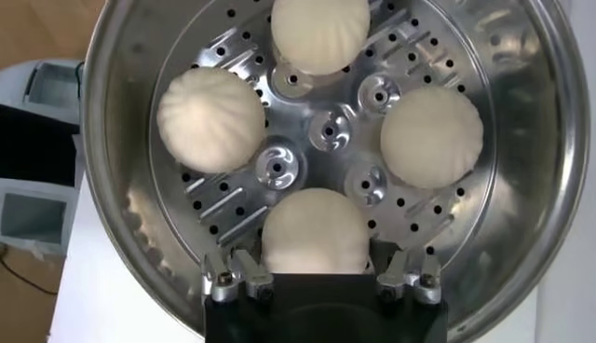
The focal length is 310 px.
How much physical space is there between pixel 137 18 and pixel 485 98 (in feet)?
0.84

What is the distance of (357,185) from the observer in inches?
9.61

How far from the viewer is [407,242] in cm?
26.2

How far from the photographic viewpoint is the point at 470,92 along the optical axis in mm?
243

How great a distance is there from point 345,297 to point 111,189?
0.496 ft

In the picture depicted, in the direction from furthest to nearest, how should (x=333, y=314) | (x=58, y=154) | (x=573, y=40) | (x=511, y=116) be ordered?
(x=58, y=154)
(x=511, y=116)
(x=573, y=40)
(x=333, y=314)

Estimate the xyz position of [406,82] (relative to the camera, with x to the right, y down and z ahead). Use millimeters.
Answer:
(86, -74, 250)

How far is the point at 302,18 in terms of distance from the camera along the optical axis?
0.21 m

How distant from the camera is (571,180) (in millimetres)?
187

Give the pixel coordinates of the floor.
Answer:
(42, 303)

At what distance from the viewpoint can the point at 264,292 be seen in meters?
0.15

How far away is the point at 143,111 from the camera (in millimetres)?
224

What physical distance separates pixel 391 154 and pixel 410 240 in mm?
83

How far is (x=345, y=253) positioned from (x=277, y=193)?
0.07 m

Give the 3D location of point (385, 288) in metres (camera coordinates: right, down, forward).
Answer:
(0.041, 0.057, 0.150)

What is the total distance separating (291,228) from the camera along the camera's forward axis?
0.744 ft

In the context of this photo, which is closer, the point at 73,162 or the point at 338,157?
the point at 338,157

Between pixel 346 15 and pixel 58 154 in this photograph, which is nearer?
pixel 346 15
